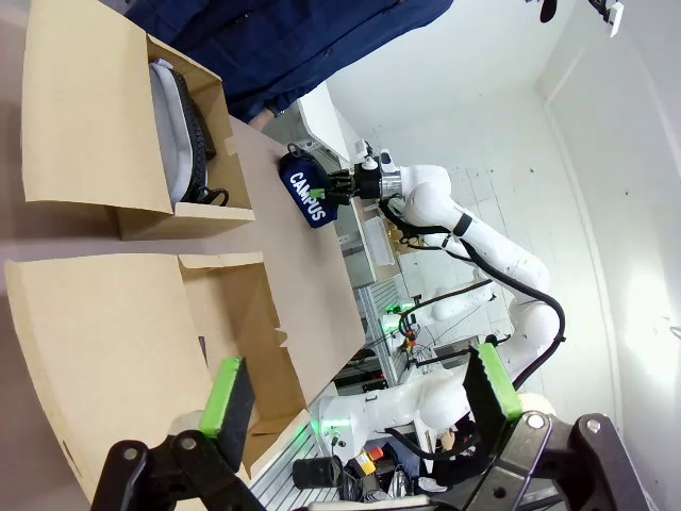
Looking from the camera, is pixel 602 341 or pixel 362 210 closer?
pixel 362 210

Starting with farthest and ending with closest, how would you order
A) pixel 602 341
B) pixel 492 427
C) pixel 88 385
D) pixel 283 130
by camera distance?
pixel 602 341, pixel 283 130, pixel 88 385, pixel 492 427

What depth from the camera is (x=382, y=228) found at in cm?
223.9

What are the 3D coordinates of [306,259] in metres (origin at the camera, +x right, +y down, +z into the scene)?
(-0.080, -0.005, 0.923)

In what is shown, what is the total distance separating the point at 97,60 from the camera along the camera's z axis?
0.277 m

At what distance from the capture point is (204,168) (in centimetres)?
43.9

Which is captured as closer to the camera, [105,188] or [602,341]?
[105,188]

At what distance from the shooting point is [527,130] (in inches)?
131.80

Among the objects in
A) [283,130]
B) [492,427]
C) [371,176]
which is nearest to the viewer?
[492,427]

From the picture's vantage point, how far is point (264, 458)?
15.34 inches

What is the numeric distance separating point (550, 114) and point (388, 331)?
281.1cm

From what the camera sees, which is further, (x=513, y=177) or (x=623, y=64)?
(x=513, y=177)

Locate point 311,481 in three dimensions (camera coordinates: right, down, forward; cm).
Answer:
(-6.9, 51.8, 80.7)

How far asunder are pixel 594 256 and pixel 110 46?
3952 millimetres

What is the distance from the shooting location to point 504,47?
8.575 ft

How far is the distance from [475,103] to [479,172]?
2.348 ft

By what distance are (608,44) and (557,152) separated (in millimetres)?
1353

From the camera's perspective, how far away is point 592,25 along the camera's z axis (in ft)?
6.934

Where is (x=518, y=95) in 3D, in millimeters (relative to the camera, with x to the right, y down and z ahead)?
(1787, -1664, 3347)

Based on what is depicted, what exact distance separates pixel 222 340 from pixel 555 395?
385.4 centimetres

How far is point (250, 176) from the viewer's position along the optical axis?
2.486ft

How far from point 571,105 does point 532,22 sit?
0.948 metres

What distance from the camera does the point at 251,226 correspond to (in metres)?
0.704
